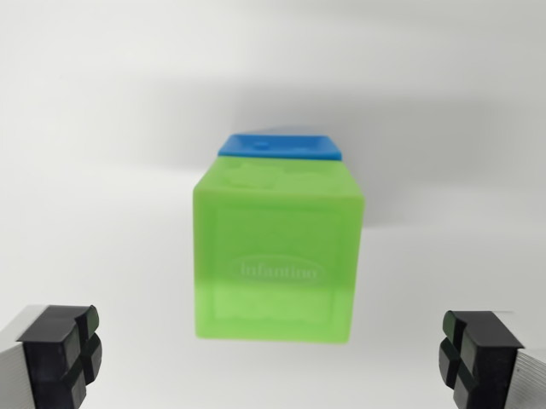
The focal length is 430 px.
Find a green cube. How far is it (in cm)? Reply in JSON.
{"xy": [277, 221], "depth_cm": 13.7}
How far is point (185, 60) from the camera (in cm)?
22.2
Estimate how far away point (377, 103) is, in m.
0.227
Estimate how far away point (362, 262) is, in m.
0.254
